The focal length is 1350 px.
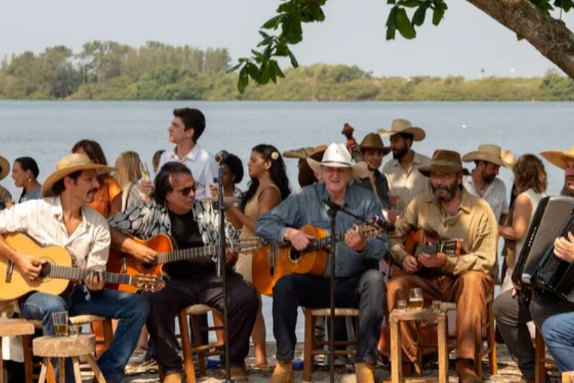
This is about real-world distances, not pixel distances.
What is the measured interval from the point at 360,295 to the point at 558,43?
77.2 inches

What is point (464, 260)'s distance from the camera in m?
8.44

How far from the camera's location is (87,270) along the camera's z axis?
8.16 m

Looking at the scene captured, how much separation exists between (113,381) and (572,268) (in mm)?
2926

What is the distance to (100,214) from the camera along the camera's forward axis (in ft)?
28.6

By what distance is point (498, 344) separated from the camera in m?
10.0

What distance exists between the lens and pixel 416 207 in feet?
28.7

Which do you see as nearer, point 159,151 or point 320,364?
point 320,364

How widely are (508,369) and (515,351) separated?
873 mm

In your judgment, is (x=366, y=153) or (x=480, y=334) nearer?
(x=480, y=334)

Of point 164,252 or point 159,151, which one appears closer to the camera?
point 164,252

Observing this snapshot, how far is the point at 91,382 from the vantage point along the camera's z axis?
28.3ft

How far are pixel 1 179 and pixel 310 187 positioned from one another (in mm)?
2997

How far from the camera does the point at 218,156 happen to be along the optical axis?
7.61 meters

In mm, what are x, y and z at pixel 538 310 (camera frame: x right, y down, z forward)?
(1406, 666, 7568)

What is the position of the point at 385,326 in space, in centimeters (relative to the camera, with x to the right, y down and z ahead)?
(65, 89, 898)

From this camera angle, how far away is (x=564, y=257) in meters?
6.99

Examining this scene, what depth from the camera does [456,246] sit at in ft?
27.6

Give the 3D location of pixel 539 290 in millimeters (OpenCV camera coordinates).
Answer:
(1361, 532, 7303)

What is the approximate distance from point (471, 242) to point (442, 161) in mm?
577

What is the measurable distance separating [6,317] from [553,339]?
343 cm
